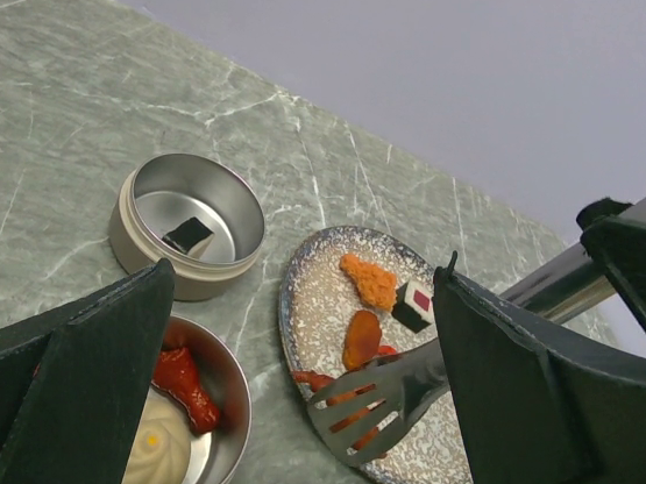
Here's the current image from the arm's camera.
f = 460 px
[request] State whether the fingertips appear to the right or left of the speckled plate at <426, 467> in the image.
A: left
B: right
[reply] A
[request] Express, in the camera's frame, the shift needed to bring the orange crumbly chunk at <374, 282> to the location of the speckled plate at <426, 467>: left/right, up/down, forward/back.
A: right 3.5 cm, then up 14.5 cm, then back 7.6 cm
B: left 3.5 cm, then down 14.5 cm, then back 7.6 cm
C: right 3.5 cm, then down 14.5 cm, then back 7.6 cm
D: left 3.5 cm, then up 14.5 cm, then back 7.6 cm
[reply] C
